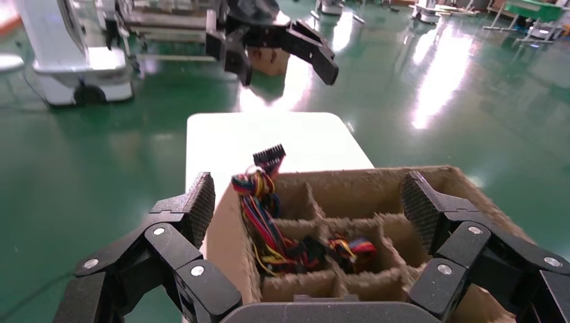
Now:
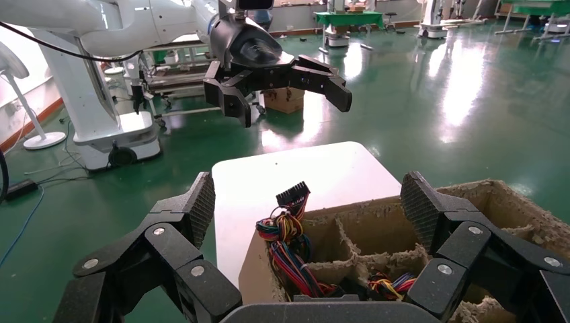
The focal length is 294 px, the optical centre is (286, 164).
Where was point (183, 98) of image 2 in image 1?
[161, 42]
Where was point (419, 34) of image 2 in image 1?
[412, 15]
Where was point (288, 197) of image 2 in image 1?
[264, 157]
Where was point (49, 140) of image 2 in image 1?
[3, 64]
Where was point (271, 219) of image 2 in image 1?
[246, 176]
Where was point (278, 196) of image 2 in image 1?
[255, 155]
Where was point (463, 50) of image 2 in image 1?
[450, 40]
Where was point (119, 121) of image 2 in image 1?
[88, 55]
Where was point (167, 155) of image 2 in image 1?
[139, 100]
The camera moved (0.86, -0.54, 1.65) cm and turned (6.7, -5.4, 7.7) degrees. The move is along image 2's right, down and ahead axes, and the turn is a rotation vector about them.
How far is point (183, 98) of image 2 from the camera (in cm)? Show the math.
Match in image 1: (161, 42)
Lens distortion: small
Without the rotation = (161, 42) rotated by (-6.7, 5.4, -7.7) degrees = (185, 99)
Shift in x = 185 - 183 = 2 px, too small to triangulate
Estimated depth ≈ 344.2 cm
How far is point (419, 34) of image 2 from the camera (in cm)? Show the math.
Match in image 1: (412, 15)
Lens distortion: small
Without the rotation = (412, 15) rotated by (-6.7, 5.4, -7.7) degrees = (419, 34)
Shift in x = 419 - 419 = 0 px, too small to triangulate
Estimated depth ≈ 596.4 cm
